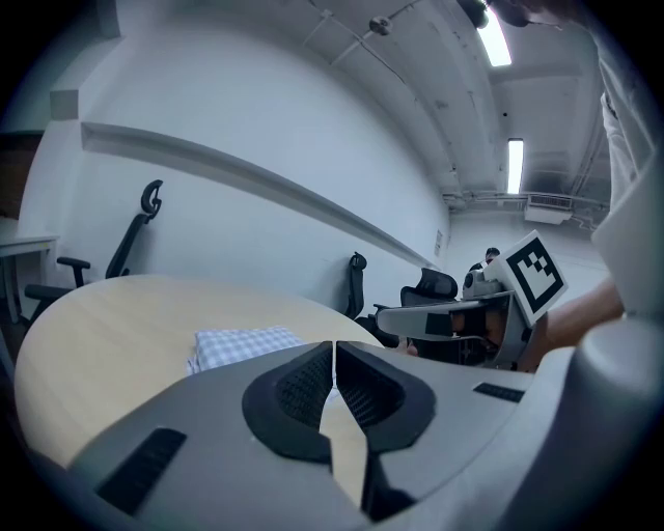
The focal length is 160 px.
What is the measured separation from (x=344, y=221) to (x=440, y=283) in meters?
1.05

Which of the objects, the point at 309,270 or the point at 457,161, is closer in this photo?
the point at 309,270

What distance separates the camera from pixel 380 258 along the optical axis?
6.683 feet

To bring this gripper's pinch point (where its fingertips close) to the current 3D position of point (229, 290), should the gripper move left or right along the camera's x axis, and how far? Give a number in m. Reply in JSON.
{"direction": "left", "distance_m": 0.465}

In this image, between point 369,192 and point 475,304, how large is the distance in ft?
5.45

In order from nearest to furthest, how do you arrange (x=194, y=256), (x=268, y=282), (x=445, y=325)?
1. (x=445, y=325)
2. (x=194, y=256)
3. (x=268, y=282)

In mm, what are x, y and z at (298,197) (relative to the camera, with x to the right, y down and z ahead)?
(-291, -564, 1232)

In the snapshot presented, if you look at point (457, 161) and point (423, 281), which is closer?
point (423, 281)

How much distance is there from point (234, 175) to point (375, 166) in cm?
139.8

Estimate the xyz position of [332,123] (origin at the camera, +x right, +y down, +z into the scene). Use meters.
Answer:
(-0.007, -1.289, 1.145)

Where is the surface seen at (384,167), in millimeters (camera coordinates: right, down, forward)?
(606, -1162, 1641)

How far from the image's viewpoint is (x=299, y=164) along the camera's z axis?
1.05m

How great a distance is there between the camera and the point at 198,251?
851 millimetres

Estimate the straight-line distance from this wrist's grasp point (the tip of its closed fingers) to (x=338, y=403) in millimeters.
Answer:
208

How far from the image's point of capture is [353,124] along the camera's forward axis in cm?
128.1

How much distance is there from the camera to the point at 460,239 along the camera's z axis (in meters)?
3.25

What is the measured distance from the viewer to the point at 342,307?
68.49 inches

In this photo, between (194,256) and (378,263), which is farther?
(378,263)

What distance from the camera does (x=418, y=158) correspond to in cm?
214.3

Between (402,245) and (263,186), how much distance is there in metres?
1.89

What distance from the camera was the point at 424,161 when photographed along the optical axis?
2251 millimetres

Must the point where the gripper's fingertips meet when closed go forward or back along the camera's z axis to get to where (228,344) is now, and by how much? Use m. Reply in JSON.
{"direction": "forward", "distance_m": 0.164}

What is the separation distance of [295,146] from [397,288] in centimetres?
235.7

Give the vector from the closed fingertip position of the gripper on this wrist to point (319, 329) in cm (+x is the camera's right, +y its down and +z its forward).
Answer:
(-5.6, 16.3, 39.4)

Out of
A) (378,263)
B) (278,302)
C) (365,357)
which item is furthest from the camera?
(378,263)

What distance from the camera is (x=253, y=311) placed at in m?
0.50

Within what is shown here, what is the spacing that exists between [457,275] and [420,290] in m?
3.29
